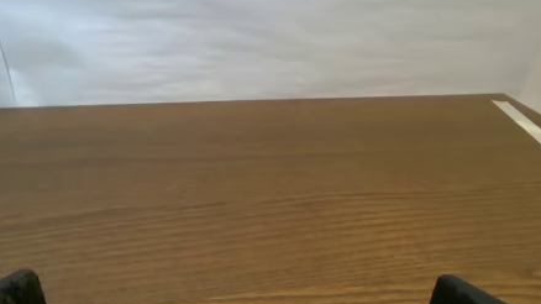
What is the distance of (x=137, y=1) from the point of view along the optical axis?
1.781ft

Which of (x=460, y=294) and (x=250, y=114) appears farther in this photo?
(x=250, y=114)

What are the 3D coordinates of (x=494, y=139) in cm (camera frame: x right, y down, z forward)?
(31.1, -1.7, 59.4)

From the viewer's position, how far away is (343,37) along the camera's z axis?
0.634 metres

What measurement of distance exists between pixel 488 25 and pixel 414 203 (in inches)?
15.53

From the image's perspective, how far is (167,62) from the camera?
593 millimetres

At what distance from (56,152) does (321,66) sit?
408 millimetres

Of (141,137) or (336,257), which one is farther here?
(141,137)

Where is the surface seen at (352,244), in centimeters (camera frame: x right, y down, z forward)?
(7.5, 8.6, 37.9)

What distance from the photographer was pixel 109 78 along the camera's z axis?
0.586 metres

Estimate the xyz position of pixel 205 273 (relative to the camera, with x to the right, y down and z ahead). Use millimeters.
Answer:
(-55, 102, 332)

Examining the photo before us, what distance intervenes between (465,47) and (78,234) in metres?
0.642

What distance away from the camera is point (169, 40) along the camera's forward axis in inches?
22.74

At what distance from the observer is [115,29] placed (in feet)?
1.816

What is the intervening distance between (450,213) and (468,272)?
0.085m

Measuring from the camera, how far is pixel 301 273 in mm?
343

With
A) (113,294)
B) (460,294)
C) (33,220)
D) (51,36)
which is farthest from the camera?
(51,36)

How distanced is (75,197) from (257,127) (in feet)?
0.864

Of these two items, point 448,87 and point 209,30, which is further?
point 448,87

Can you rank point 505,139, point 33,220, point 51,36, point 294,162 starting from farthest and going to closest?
point 505,139
point 51,36
point 294,162
point 33,220

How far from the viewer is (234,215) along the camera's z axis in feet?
1.321

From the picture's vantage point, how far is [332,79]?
2.188ft

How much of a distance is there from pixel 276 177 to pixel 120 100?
295 millimetres
